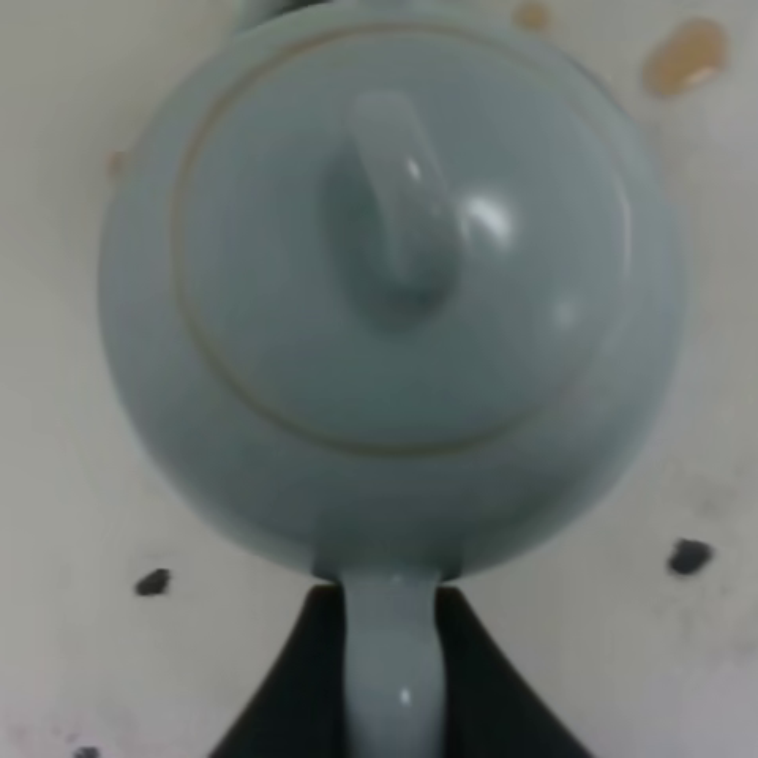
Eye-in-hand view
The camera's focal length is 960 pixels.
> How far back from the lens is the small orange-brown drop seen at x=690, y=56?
0.239m
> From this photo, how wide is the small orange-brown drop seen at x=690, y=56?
0.014m
